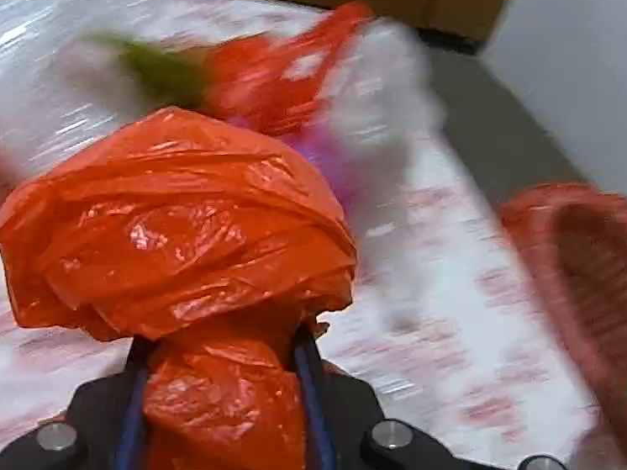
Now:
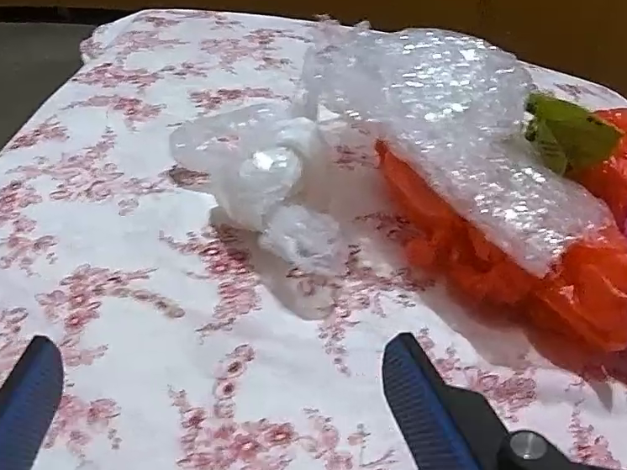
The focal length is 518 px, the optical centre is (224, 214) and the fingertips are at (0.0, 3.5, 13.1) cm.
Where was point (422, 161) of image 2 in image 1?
out of view
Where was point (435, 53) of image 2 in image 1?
[3, 12]
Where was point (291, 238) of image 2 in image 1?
out of view
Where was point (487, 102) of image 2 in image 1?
[36, 54]
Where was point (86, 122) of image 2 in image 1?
out of view
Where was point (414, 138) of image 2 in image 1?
out of view
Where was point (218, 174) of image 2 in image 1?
out of view
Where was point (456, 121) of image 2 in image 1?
[6, 77]
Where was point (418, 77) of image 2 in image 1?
out of view
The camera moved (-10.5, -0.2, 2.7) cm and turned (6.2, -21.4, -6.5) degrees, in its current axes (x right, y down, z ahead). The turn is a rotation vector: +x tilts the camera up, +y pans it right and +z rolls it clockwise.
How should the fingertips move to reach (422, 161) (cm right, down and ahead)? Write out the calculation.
Match in image 1: out of view, so can't triangulate
Depth ≈ 20.5 cm
Right of the camera ≈ 8.3 cm
Down from the camera ≈ -2.2 cm
Offset = (right, down, depth) − fingertips = (8.3, -2.2, 20.5) − (0.0, 3.5, 13.1) = (8.3, -5.7, 7.4) cm
Between the fingers? no
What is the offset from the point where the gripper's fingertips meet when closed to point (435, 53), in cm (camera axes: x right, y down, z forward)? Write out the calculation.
Match in image 1: (3, 12)
Lens distortion: too large to triangulate
Depth ≈ 21.5 cm
Right of the camera ≈ 9.7 cm
Down from the camera ≈ -7.4 cm
Offset = (right, down, depth) − fingertips = (9.7, -7.4, 21.5) − (0.0, 3.5, 13.1) = (9.7, -10.9, 8.4) cm
Between the fingers? no
